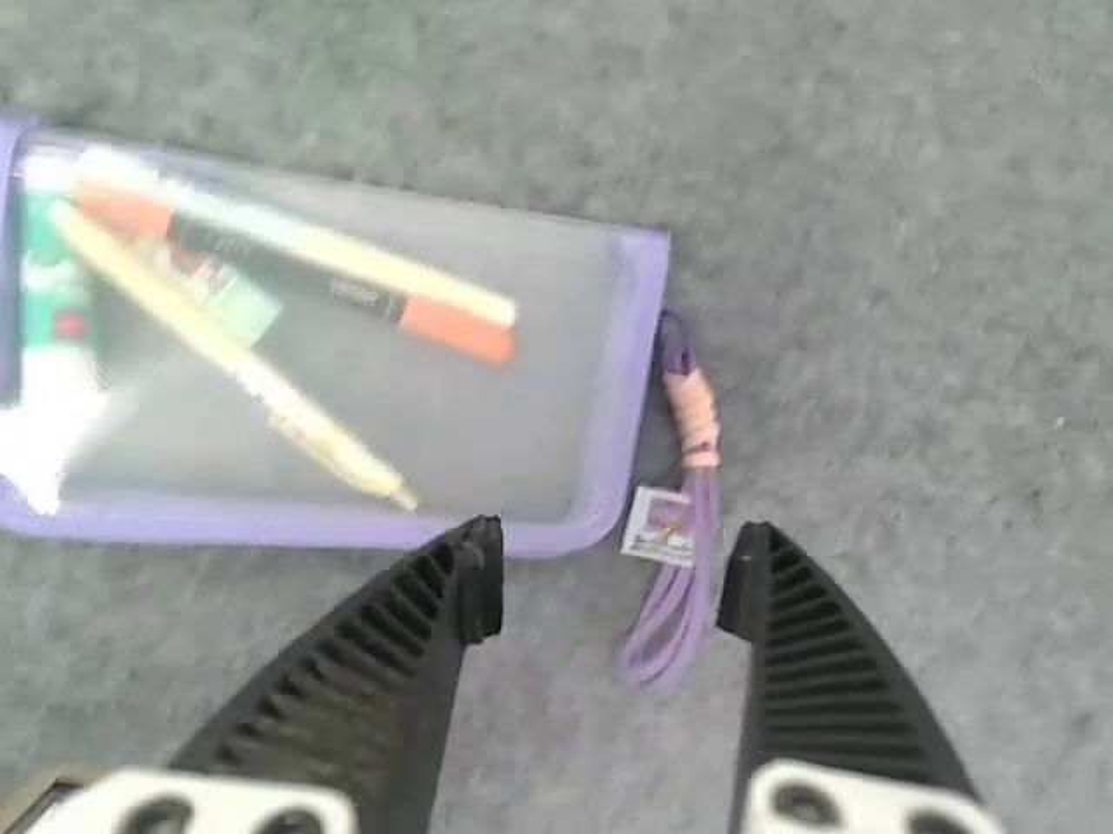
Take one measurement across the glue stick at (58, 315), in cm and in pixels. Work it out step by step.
Actual size ≈ 7.9 cm
Edges: (58, 167), (58, 405)
Apparent size = 405 − 167 = 238 px
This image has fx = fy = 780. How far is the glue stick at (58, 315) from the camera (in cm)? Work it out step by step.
Distance from the camera = focal length × actual size ÷ apparent size = 780 × 7.9 ÷ 238 = 25.9 cm
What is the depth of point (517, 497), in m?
0.301
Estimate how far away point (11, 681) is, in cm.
25.1
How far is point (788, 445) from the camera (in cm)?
33.6
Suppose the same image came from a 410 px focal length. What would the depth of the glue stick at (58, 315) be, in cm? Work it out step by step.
Distance from the camera = focal length × actual size ÷ apparent size = 410 × 7.9 ÷ 238 = 13.6 cm
